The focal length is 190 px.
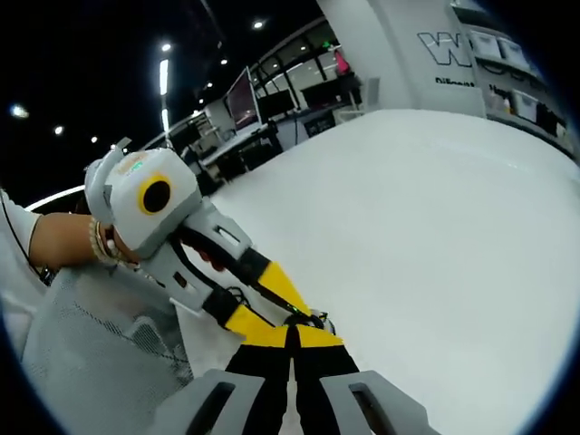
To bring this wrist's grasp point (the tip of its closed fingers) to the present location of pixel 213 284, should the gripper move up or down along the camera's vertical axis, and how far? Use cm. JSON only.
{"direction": "up", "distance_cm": 2.1}

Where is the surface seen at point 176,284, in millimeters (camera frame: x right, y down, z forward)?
(-84, 40, 116)

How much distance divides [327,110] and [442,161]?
2022 mm

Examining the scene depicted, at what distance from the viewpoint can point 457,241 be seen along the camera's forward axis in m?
0.15

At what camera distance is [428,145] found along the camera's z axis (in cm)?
32.6

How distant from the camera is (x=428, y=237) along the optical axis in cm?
16.7

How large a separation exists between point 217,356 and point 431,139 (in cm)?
58.6

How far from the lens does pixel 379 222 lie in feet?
0.70

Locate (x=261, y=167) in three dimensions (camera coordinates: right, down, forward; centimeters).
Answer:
(-9.8, -19.5, 57.6)

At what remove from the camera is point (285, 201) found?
33.3cm

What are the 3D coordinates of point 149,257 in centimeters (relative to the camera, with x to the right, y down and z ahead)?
(-10.9, 2.2, 11.5)

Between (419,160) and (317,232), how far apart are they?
252 millimetres

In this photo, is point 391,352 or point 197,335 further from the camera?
point 197,335

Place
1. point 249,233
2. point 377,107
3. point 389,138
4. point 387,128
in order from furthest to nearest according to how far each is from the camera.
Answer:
point 377,107 > point 387,128 > point 389,138 > point 249,233

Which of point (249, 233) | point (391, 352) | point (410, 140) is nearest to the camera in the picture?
point (391, 352)

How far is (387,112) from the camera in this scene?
71.5cm

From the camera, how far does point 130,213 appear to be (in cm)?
8.6

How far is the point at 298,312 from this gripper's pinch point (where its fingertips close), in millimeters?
10

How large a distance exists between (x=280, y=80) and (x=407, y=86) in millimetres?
3010

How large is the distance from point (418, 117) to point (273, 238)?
2.446 ft

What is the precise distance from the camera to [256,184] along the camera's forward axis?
1.511 feet

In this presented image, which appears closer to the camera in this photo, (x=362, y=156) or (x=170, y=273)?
(x=170, y=273)

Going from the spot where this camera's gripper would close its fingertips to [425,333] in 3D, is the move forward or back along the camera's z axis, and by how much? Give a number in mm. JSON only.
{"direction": "back", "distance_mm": 22}

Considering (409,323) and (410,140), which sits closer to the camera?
(409,323)

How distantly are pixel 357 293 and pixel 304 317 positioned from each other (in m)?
0.05

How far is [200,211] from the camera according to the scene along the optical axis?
14.8 centimetres

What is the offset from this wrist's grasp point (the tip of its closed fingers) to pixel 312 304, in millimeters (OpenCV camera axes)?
(14, 7, 40)
